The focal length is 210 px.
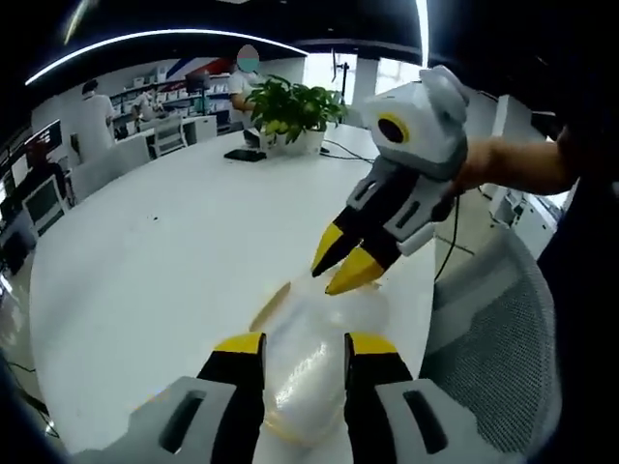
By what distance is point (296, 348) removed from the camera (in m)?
0.218

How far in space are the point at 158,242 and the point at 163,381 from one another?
27.2 centimetres

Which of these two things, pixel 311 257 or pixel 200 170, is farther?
pixel 200 170

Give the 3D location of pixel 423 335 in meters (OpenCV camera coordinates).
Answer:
(0.166, 0.137, 0.231)

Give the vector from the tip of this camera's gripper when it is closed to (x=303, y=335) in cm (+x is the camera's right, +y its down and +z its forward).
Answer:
(-0.1, 6.9, 10.7)

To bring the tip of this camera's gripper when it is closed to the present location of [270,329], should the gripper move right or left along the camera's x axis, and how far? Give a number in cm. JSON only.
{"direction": "left", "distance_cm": 4.2}

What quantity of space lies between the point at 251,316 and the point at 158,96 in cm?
581.1

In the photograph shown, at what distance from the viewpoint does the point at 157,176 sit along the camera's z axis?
587 millimetres

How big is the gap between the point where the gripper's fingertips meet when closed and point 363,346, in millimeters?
48

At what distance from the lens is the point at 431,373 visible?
0.203 m

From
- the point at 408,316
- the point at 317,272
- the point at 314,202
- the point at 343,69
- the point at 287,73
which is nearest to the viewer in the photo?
the point at 317,272

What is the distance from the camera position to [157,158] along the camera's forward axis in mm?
2181

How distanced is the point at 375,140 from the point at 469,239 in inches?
96.34

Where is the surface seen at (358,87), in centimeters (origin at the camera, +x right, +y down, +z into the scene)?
(132.0, -382.5, 399.7)

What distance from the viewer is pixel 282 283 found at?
292 mm

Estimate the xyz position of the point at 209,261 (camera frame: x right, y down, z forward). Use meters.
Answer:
(-0.159, 0.037, 0.309)

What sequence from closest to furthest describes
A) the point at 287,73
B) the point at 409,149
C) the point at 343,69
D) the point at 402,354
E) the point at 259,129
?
the point at 409,149, the point at 402,354, the point at 259,129, the point at 343,69, the point at 287,73

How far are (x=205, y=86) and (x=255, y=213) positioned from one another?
4.365 meters

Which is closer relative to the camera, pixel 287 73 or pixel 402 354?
pixel 402 354

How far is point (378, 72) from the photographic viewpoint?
3542 mm

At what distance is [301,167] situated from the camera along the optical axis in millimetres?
657

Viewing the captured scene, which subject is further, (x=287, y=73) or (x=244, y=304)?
(x=287, y=73)

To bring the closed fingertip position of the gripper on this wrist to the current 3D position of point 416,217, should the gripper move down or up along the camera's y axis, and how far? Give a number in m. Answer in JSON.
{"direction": "up", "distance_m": 0.065}

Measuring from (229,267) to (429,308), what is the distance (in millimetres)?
325

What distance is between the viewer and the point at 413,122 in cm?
10.0

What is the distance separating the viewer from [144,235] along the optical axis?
34.1cm

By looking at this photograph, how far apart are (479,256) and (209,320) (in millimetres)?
400
